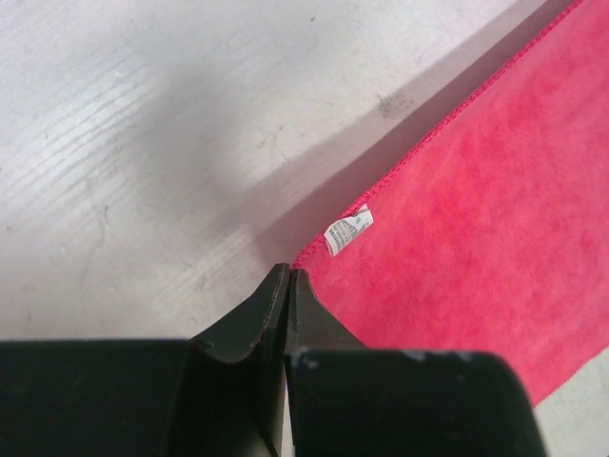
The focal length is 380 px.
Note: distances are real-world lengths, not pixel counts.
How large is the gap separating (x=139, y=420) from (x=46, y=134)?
0.165 metres

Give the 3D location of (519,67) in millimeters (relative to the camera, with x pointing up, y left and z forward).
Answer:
(87, -114, 195)

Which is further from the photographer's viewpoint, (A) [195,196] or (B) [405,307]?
(B) [405,307]

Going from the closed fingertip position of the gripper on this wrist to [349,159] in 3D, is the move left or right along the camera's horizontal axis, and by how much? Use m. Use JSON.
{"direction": "right", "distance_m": 0.029}

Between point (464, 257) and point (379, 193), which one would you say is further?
point (464, 257)

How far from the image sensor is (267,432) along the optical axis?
0.249ft

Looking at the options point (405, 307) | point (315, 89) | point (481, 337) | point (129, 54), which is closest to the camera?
point (129, 54)

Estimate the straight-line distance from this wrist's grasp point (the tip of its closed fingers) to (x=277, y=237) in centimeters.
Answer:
5.2

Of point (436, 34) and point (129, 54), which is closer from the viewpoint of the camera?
point (129, 54)

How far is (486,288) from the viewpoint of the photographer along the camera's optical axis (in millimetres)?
249

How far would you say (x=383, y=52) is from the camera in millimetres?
180

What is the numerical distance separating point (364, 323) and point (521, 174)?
5.17 inches

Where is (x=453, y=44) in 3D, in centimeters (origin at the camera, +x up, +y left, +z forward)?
(9.6, -7.7, 18.8)

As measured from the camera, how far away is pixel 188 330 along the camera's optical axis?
20.2 centimetres

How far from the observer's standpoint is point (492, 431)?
0.029 metres

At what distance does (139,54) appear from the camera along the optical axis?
153 mm

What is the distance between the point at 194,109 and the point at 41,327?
12.8 cm

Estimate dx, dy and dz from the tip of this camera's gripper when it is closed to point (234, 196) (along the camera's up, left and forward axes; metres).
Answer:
(0.035, 0.028, 0.035)

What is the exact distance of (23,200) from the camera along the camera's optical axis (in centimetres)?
15.9

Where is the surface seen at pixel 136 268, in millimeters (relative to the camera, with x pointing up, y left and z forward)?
(-17, 81, 183)

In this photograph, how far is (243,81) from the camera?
16.8 cm

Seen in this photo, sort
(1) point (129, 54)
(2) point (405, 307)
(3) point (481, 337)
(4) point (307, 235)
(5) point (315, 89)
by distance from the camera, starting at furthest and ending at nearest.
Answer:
(3) point (481, 337) > (2) point (405, 307) > (4) point (307, 235) > (5) point (315, 89) > (1) point (129, 54)

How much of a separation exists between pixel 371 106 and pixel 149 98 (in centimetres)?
10.4

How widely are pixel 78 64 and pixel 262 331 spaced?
0.137m

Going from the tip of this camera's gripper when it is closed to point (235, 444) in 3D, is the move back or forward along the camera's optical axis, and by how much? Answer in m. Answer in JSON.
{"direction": "back", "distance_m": 0.091}

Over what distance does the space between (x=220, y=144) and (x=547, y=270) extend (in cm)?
23.7

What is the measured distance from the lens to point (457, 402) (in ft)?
0.100
